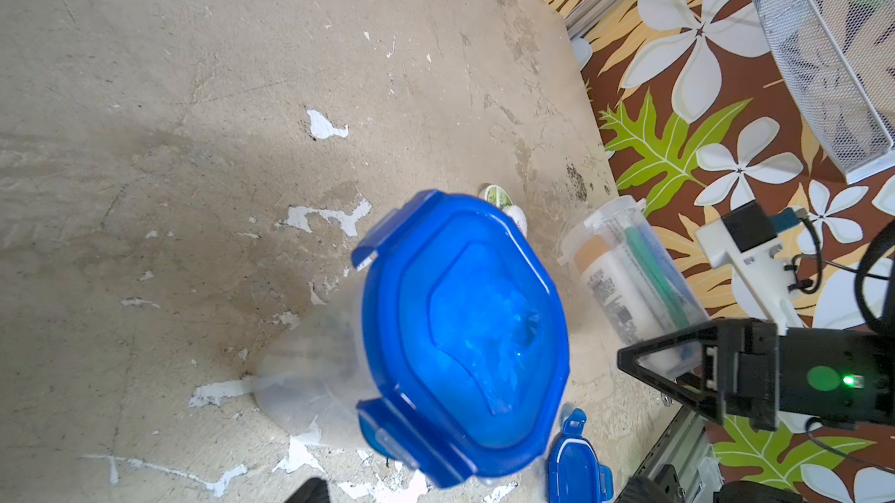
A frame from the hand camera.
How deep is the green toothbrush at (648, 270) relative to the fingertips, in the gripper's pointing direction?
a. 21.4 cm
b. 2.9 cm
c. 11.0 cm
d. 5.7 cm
a. 21.4 cm
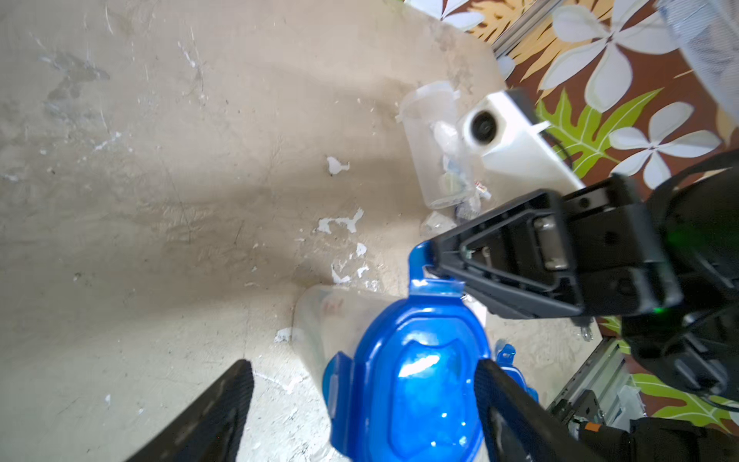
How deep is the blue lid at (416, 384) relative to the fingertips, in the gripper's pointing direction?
1.2 cm
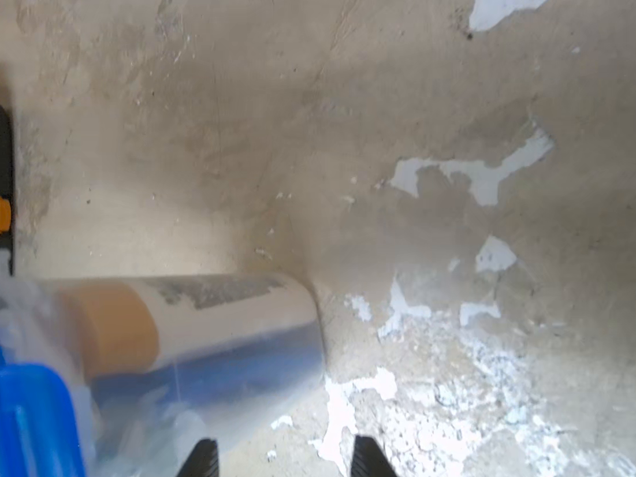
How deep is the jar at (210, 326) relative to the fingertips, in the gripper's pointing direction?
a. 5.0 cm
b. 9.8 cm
a. 5.0 cm
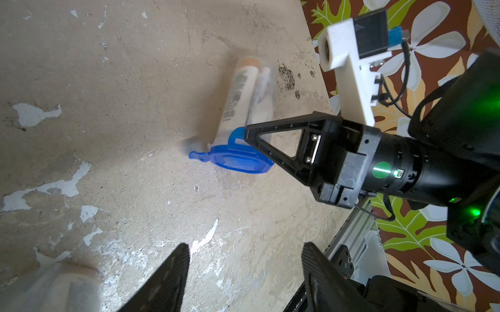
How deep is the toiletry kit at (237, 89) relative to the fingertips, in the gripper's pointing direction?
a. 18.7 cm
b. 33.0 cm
a. 18.7 cm
